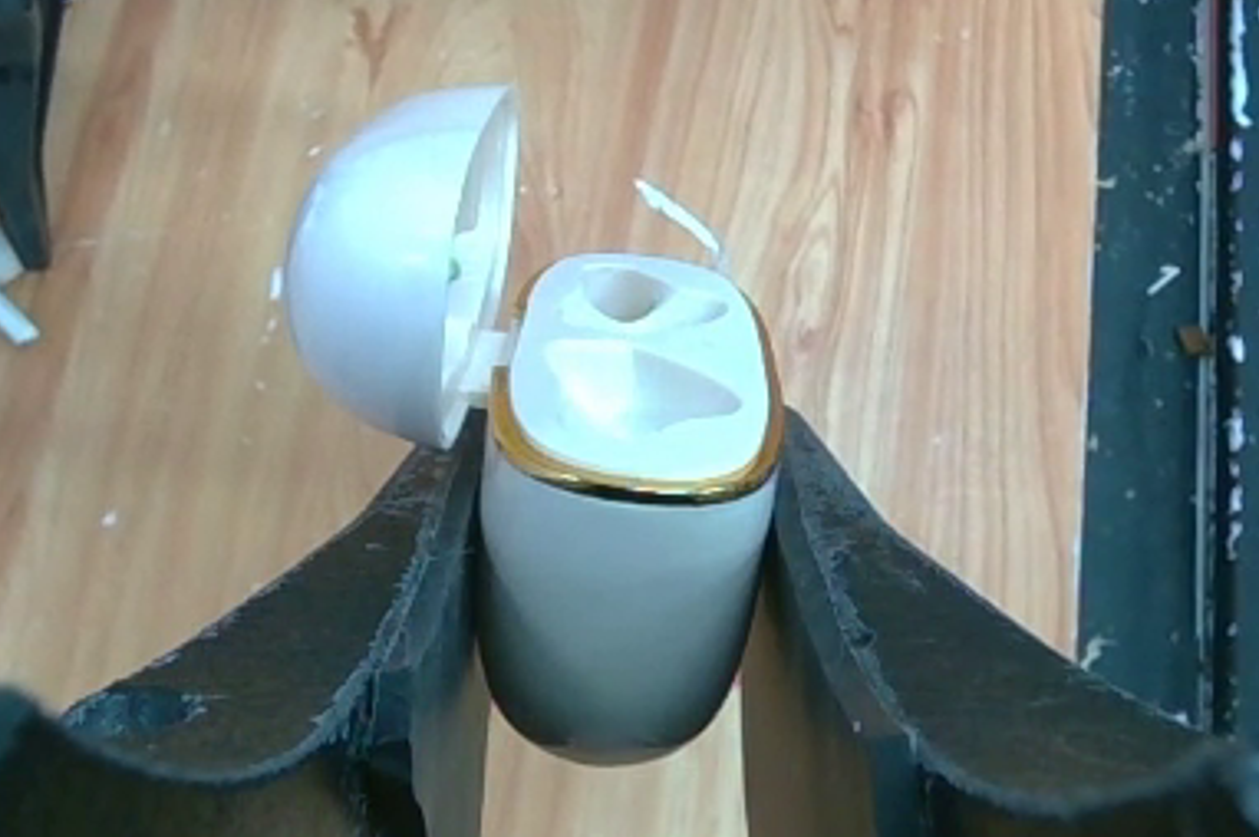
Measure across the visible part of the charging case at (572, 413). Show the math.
Actual size ≈ 5.7 cm
Opposite edges: (399, 107), (726, 683)
Size in the image = √((726 − 399)² + (683 − 107)²) = 662 px
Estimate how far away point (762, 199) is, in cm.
38.4
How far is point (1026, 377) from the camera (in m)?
0.371
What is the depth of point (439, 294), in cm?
11.6
